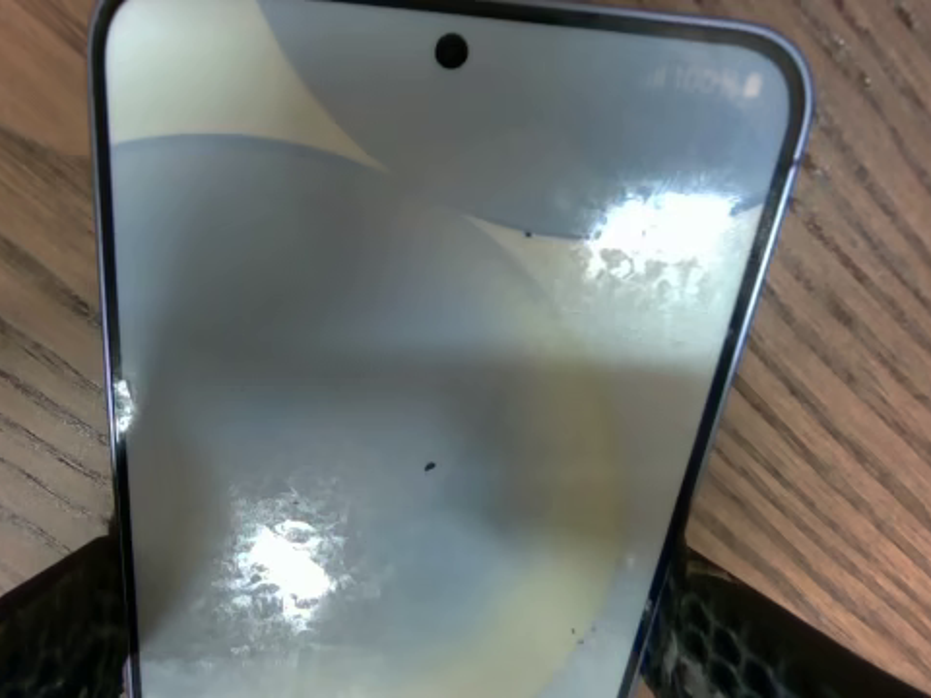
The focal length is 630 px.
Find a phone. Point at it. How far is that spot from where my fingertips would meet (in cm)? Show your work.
Where the fingertips would meet: pixel (393, 573), depth ≈ 9.5 cm
Phone: pixel (443, 194), depth ≈ 7.2 cm
Forward = object depth - fingertip depth = 7.2 - 9.5 = -2.3 cm
Right of the fingertips ≈ 0.6 cm
Down from the fingertips ≈ -5.1 cm
Total distance = √(forward² + right² + down²) = √((-2.3)² + 0.6² + (-5.1)²) = 5.6 cm
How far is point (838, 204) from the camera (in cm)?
7.9
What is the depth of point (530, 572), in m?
0.09
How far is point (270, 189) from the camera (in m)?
0.07
